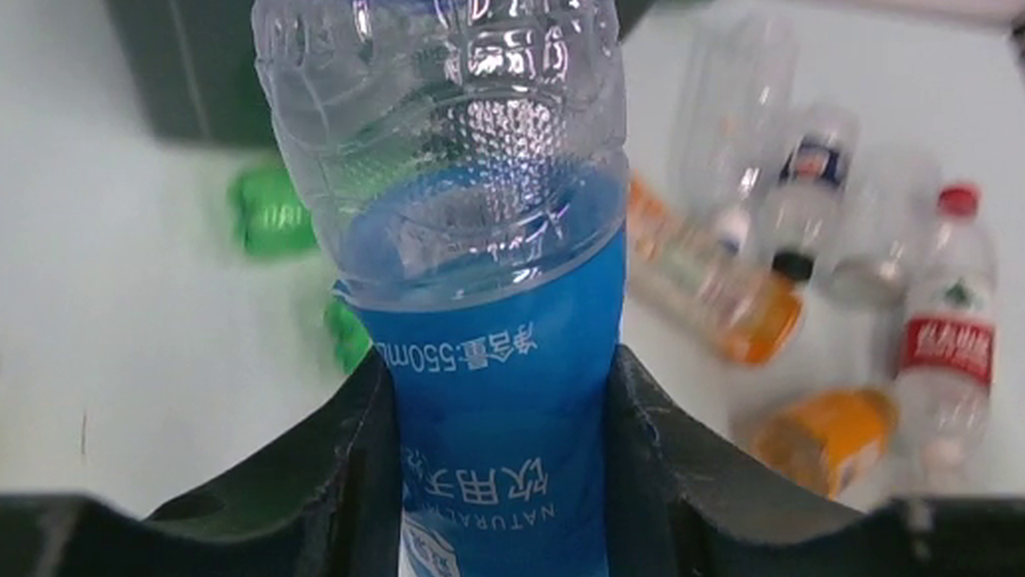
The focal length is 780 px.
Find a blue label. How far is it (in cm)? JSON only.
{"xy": [496, 381], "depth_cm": 11.8}
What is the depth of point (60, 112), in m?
0.488
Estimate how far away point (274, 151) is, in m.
0.507
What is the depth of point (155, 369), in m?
0.450
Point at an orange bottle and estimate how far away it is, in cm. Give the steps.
Location: (742, 308)
Endpoints: (671, 314), (718, 246)
Span in the image = sqrt((718 - 671)**2 + (314 - 246)**2) = 83 px
True span ~ 5.8 cm
Distance from the camera = focal length * true span / span in the image = 780 * 5.8 / 83 = 54.5 cm
